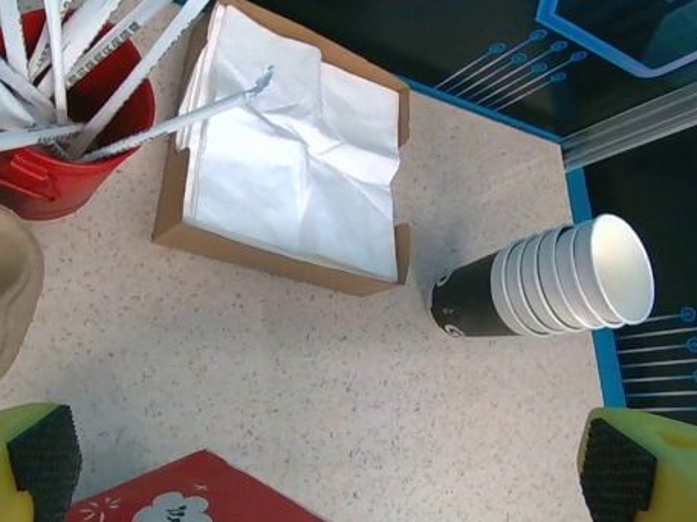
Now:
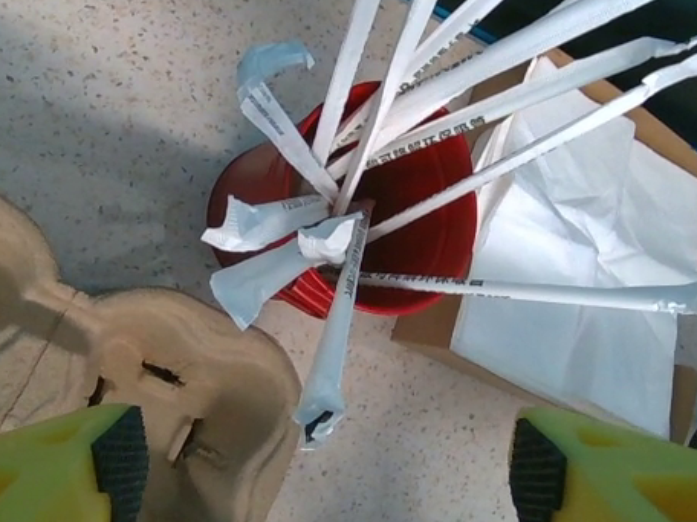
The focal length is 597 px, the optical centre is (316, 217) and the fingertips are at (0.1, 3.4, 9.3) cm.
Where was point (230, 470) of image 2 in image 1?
out of view
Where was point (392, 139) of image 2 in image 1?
[79, 55]
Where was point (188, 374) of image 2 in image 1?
out of view
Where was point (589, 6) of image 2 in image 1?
out of view
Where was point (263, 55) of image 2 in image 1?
out of view
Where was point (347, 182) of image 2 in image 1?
[57, 97]
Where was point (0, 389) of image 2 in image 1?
out of view
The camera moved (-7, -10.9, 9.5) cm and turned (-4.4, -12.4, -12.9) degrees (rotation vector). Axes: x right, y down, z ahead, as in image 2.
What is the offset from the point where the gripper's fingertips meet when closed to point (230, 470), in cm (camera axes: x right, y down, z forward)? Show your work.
In image 1: out of view, so can't triangulate
Depth ≈ 24.2 cm
Right of the camera = (x − centre x) × depth / focal length = (230 − 316) × 24.2 / 597 = -3.5 cm
Down from the camera = (y − centre y) × depth / focal length = (470 − 217) × 24.2 / 597 = 10.3 cm
Offset = (right, down, depth) − fingertips = (-3.5, 10.3, 24.2) − (0.1, 3.4, 9.3) = (-3.6, 6.9, 14.9) cm
Between the fingers? no
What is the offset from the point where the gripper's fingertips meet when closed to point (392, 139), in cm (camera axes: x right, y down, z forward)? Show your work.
In image 1: (79, 55)
Lens distortion: small
Corrected for the turn = (79, 55) rotated by (4.4, 12.4, 12.9) degrees = (259, -19)
Disparity in y = -19 − 139 = -158 px
Pixels from centre = -19 − 217 = -236 px
Depth = (focal length × move down − pixels from centre × move ahead) / disparity = (597 × (-10.9) − (-236) × 9.5) / (-158) = (-6507.3 − (-2242)) / (-158) = -4265.3 / (-158) = 27.0 cm
Right of the camera = (x − centre x) × depth / focal length = (392 − 316) × 27.0 / 597 = 3.4 cm
Down from the camera = (y − centre y) × depth / focal length = (139 − 217) × 27.0 / 597 = -3.5 cm
Offset = (right, down, depth) − fingertips = (3.4, -3.5, 27.0) − (0.1, 3.4, 9.3) = (3.3, -6.9, 17.7) cm
Between the fingers? no
